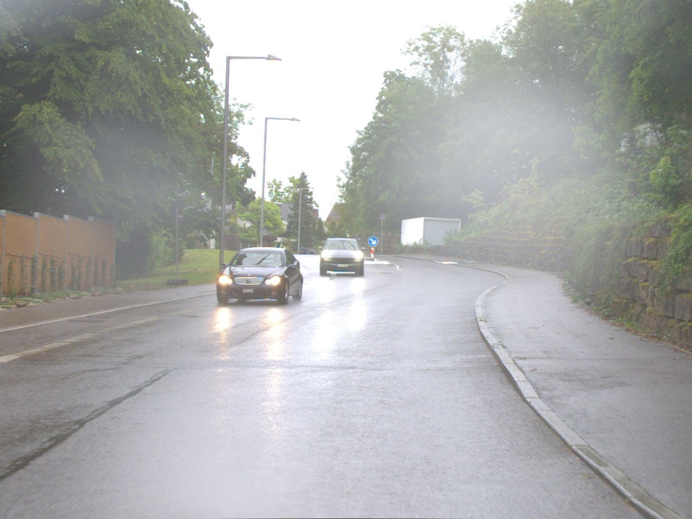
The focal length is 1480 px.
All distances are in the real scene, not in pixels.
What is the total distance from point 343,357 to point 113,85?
19424mm

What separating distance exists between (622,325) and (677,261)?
3338 mm

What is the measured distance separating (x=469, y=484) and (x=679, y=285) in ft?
41.7

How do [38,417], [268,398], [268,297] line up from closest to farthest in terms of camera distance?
1. [38,417]
2. [268,398]
3. [268,297]

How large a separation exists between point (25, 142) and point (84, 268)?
6.28 meters

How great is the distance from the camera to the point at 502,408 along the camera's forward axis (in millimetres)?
13844

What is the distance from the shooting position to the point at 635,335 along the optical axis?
75.2 feet

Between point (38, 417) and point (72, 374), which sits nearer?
point (38, 417)

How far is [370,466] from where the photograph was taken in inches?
399

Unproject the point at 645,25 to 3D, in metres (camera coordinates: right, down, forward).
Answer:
(10.02, -7.76, 49.52)

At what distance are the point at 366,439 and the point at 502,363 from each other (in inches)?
288

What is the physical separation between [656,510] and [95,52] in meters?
32.6

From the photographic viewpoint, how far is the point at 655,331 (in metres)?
23.5

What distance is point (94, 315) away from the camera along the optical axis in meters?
28.3

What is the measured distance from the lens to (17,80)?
133 feet

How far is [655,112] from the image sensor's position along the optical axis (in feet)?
180

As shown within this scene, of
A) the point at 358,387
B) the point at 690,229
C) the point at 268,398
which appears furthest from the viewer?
the point at 690,229

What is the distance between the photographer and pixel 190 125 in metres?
40.3

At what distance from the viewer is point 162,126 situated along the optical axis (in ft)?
130

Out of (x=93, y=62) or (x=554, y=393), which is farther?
(x=93, y=62)

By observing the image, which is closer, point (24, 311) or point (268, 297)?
point (24, 311)

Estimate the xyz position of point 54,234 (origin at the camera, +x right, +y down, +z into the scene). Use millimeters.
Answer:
(-6644, -572, 33680)

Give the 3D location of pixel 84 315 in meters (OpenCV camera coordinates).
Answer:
(-4.98, 1.06, 28.13)
